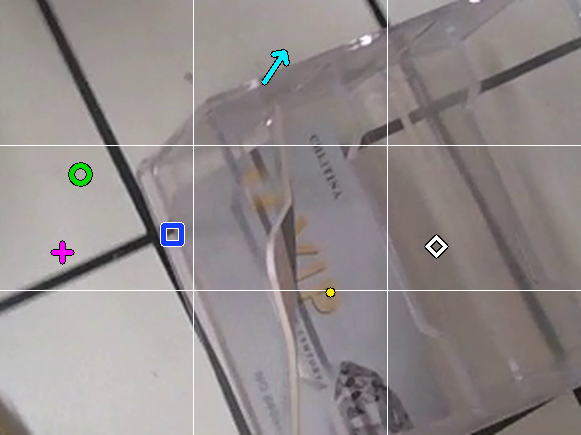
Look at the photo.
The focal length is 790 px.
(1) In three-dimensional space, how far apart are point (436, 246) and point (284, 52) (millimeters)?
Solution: 80 millimeters
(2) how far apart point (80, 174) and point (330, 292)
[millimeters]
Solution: 83 millimeters
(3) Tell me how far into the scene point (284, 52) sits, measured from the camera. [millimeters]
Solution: 259 millimeters
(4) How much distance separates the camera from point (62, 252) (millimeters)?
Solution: 231 millimeters
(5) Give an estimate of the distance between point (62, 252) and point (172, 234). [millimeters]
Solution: 33 millimeters
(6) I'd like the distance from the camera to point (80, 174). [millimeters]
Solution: 238 millimeters
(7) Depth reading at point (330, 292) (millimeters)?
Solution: 223 millimeters
